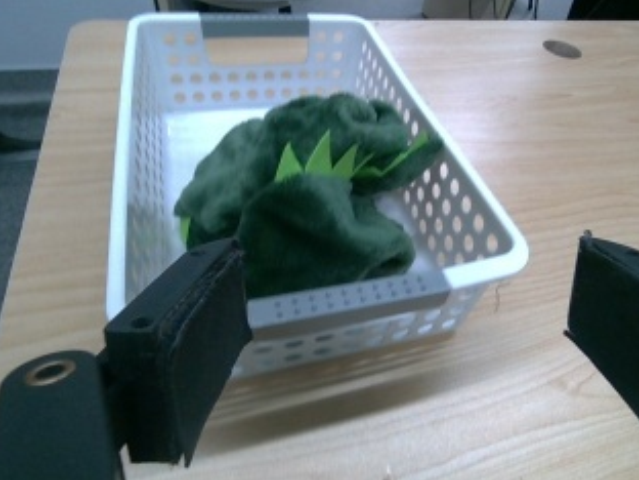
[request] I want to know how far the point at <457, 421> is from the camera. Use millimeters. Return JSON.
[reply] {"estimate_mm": 216}
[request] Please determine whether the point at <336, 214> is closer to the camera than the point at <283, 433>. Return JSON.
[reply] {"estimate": true}
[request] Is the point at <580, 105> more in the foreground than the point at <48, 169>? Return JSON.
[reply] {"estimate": false}
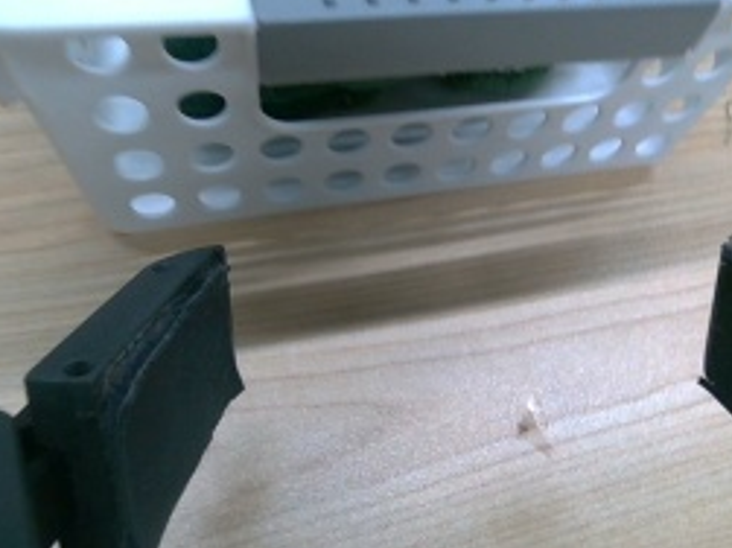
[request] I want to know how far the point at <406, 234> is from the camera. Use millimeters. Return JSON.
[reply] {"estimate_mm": 164}
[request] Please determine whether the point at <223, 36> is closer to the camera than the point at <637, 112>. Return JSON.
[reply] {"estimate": true}
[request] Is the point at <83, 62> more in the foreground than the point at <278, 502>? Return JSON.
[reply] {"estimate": true}
